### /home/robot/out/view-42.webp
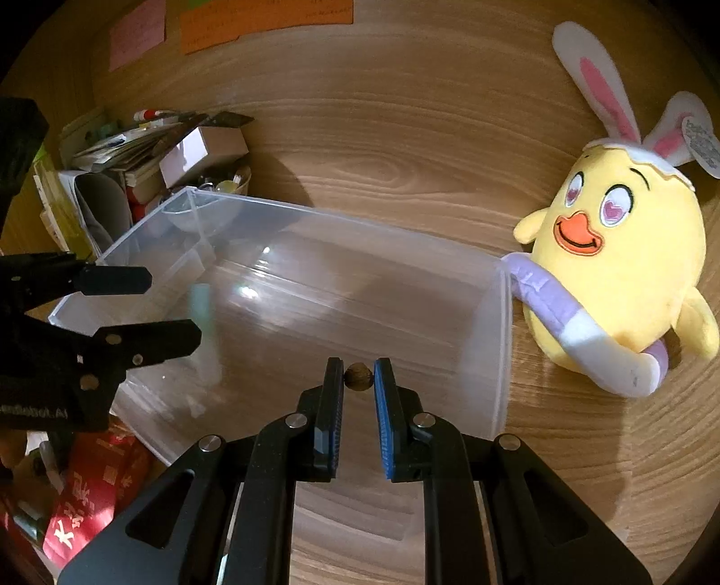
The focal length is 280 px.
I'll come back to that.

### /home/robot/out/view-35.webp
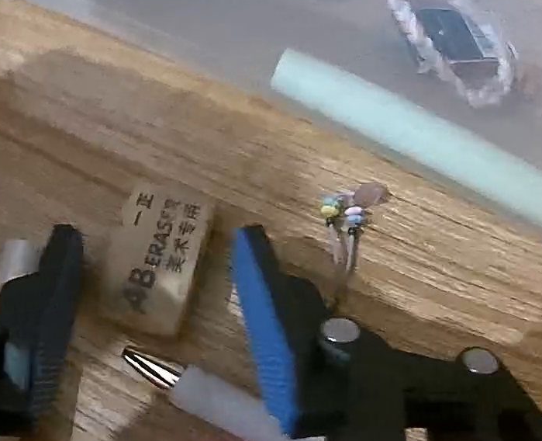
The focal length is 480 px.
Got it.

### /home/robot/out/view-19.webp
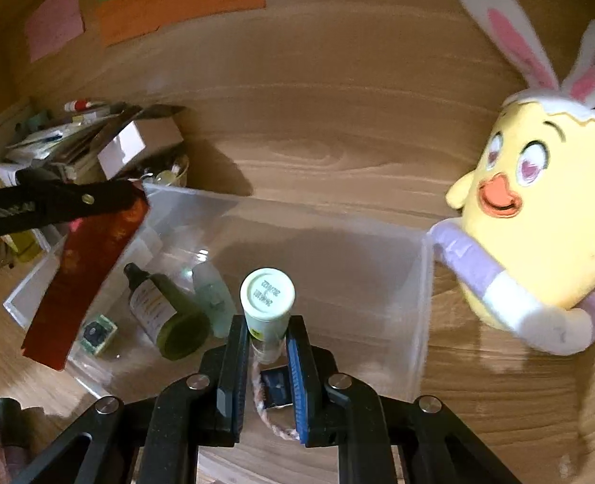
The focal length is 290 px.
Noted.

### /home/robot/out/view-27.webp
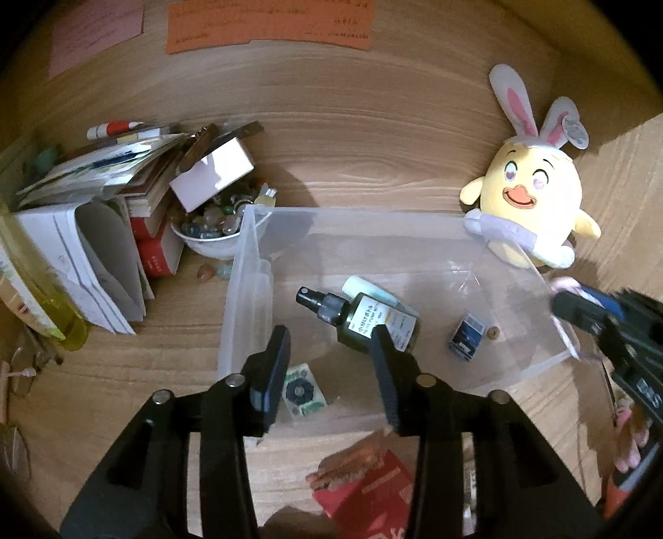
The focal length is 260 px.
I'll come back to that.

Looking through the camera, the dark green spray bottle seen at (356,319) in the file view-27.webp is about seven inches away.
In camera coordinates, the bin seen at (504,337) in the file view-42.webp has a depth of four inches.
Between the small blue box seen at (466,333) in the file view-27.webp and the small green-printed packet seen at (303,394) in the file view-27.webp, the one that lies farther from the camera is the small blue box.
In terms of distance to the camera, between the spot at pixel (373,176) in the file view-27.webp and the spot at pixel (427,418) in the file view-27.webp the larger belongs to the spot at pixel (373,176) in the file view-27.webp.
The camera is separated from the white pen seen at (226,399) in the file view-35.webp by four inches.
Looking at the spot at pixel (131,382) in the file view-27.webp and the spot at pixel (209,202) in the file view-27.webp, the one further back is the spot at pixel (209,202) in the file view-27.webp.
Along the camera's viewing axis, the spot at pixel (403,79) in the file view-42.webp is seven inches out.
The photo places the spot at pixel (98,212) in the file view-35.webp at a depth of five inches.
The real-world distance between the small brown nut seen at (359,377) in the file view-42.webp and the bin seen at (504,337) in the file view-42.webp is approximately three inches.
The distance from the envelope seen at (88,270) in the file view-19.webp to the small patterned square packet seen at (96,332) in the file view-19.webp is three inches.
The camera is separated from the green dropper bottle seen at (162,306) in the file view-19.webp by seven inches.
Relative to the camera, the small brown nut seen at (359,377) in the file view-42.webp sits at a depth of five inches.
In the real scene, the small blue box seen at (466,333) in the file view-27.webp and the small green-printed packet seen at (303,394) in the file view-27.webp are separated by six inches, point to point.
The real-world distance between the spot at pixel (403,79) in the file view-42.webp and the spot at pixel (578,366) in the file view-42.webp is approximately ten inches.
